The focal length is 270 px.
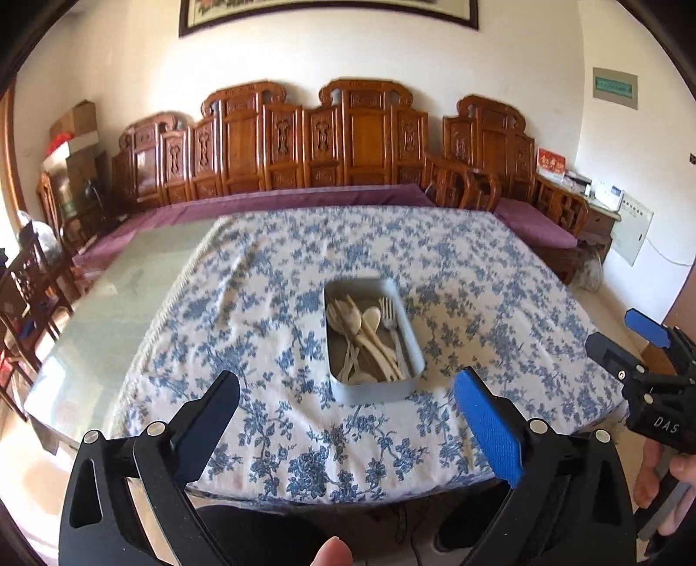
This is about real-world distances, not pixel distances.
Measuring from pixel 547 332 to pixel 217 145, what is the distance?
5.591 feet

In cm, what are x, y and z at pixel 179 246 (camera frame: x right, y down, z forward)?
(-50.4, -14.9, 68.1)

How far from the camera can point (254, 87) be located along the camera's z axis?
1.09 meters

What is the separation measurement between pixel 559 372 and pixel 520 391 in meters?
0.11

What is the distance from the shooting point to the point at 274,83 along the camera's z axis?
1090 millimetres

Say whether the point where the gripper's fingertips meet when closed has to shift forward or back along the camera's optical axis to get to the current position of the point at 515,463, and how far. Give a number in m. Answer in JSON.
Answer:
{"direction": "back", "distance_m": 0.071}

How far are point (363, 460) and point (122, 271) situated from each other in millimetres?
817

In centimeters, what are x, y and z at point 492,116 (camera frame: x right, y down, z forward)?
(90.2, -112.1, 120.2)

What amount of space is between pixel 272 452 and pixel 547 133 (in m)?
2.24

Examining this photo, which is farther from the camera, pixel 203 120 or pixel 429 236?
pixel 203 120

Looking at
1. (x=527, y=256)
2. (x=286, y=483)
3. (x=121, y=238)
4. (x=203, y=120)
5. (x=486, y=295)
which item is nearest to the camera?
(x=286, y=483)

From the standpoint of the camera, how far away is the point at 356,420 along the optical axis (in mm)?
320

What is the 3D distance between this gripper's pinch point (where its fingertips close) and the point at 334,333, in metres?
0.30

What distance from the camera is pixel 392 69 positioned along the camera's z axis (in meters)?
1.10

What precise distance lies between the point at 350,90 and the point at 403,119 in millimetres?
339

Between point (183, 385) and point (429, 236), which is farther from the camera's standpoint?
point (429, 236)

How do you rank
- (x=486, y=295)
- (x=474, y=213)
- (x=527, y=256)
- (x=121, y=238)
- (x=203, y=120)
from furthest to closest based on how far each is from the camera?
(x=203, y=120) > (x=121, y=238) > (x=474, y=213) > (x=527, y=256) > (x=486, y=295)

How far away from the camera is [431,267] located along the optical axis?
1.939 feet

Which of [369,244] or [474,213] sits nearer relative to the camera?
[369,244]

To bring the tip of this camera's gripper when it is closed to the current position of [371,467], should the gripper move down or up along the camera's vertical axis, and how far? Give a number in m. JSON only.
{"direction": "down", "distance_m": 0.167}

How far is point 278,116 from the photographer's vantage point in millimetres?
1200

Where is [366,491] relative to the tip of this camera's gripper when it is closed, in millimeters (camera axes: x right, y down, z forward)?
(21, 187, 116)

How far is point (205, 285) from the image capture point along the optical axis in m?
0.53

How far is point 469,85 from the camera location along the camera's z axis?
1.12 metres

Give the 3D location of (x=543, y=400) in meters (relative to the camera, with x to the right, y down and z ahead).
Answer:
(0.312, 0.166, 0.317)

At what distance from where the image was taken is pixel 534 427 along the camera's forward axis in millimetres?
66

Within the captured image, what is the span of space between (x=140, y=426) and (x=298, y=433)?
0.25 metres
